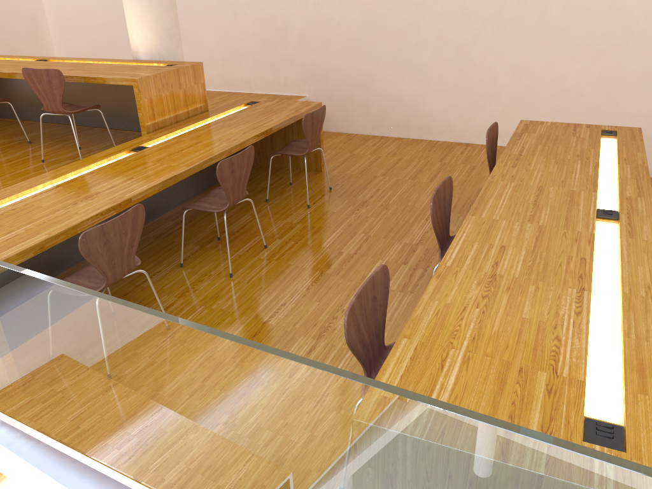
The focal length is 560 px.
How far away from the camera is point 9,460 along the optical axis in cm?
239

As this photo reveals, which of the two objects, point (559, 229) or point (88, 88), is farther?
point (88, 88)

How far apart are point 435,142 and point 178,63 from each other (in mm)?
2617

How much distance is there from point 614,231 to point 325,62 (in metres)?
4.19

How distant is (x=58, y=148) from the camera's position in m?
4.58

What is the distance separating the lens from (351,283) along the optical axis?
10.5 ft

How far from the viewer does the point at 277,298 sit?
3.08 m

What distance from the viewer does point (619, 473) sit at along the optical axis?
104cm

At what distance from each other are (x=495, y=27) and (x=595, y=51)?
879 millimetres

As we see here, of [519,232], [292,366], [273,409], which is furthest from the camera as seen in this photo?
[519,232]

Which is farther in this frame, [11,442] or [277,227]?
[277,227]

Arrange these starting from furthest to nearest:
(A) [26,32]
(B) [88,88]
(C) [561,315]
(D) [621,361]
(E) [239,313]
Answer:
(A) [26,32] > (B) [88,88] > (E) [239,313] > (C) [561,315] > (D) [621,361]

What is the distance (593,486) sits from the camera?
3.54 feet

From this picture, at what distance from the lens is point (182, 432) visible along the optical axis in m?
1.72

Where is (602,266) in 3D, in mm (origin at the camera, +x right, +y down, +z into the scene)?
(1024, 82, 2096)

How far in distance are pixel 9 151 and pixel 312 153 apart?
8.12ft

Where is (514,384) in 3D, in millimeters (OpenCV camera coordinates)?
(498, 370, 1494)

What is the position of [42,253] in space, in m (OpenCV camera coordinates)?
(-1.65, 0.05, 3.30)

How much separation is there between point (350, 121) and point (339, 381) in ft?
16.6

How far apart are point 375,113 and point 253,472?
4.81m

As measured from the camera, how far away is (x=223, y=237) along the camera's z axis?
383 centimetres

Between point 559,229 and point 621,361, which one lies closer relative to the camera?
point 621,361

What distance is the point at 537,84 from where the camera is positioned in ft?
16.9
